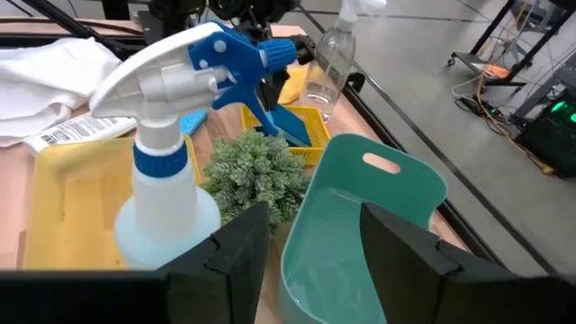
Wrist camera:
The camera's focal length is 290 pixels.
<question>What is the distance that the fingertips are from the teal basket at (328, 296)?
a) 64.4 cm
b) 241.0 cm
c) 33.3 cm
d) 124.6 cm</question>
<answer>c)</answer>
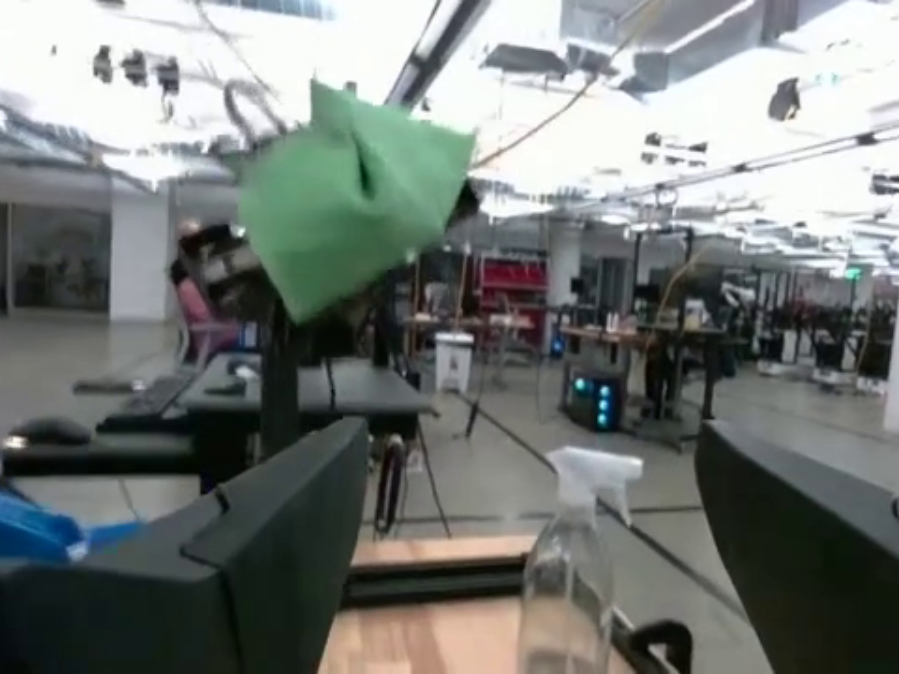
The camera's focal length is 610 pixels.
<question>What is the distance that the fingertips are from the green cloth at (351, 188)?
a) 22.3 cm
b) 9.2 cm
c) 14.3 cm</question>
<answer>a)</answer>
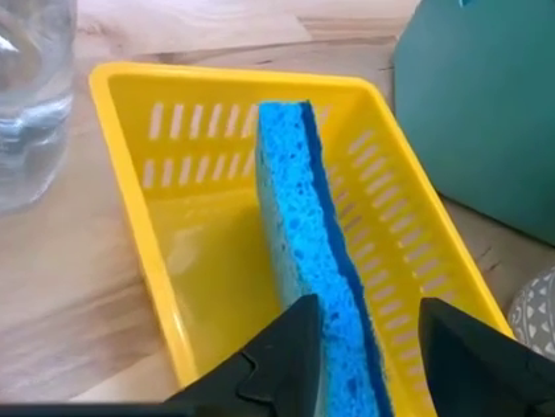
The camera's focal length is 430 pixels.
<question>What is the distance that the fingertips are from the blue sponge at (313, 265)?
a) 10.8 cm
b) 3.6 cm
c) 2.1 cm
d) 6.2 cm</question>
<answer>c)</answer>
